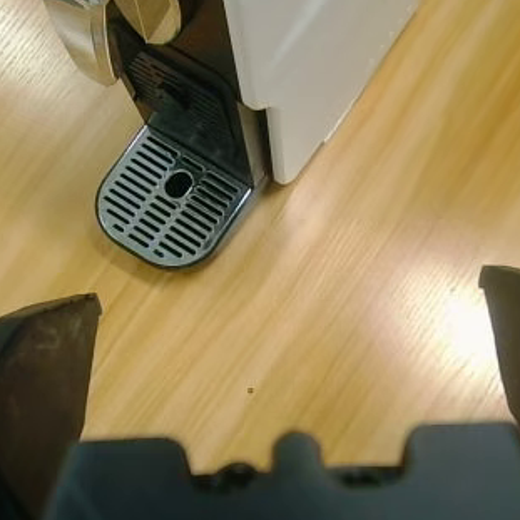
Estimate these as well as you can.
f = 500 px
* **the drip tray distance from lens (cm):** 31.1
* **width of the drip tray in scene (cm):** 8.5
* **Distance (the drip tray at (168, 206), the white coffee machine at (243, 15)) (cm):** 15.3
